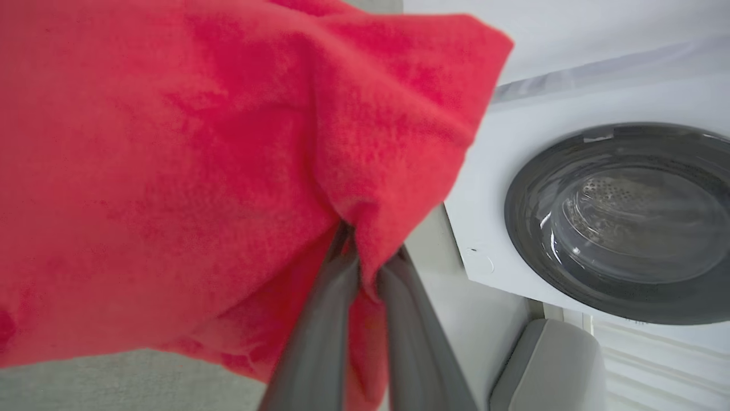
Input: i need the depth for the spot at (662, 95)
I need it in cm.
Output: Close to 35.4 centimeters.
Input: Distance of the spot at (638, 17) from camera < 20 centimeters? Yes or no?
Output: No.
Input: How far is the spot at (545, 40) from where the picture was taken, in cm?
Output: I'd say 48.5 centimeters.
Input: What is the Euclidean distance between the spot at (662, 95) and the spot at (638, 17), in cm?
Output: Best guess: 16.1 centimeters.
